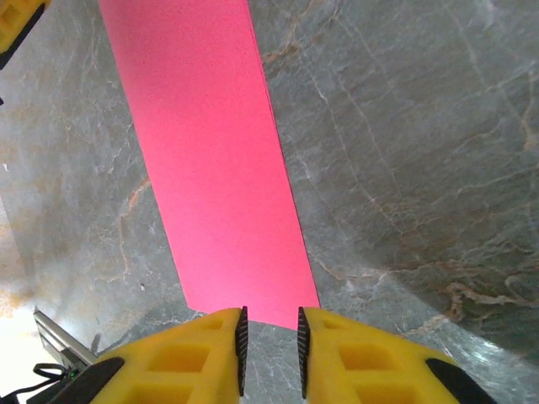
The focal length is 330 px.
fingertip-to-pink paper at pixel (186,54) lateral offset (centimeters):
3.7 left
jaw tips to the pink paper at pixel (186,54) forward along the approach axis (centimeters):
8.2
